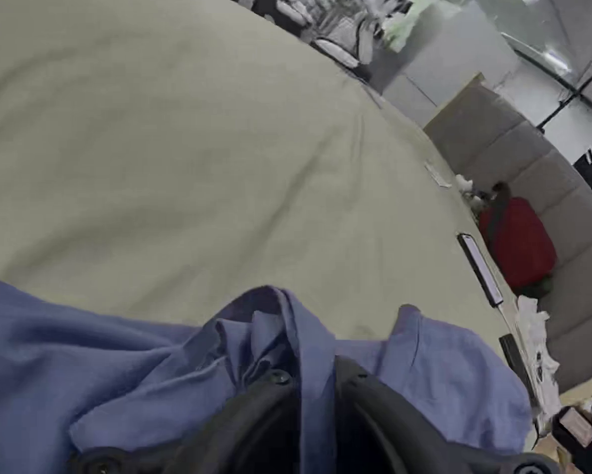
[INFO] camera depth of the spot at (156, 302): 0.123 m
[INFO] 3D distance between the spot at (343, 308) and the spot at (314, 20): 4.183 m
[INFO] extra camera distance the spot at (343, 308) compared to the spot at (313, 426): 0.115 m
[INFO] the spot at (323, 299) camera distance: 0.191 m
